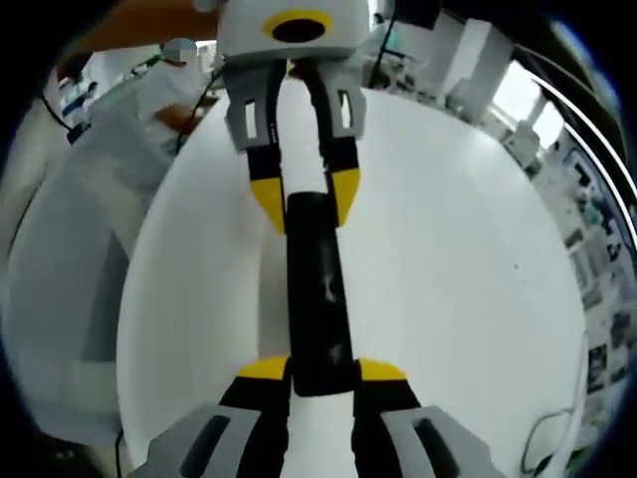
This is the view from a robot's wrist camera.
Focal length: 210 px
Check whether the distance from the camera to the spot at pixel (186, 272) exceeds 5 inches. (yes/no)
yes

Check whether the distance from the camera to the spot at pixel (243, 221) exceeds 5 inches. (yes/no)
yes

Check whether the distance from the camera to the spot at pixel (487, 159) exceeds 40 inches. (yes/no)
no

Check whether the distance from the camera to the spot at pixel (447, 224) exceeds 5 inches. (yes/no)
yes

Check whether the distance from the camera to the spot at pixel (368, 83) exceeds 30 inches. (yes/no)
yes

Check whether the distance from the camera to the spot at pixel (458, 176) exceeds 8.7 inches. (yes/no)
yes

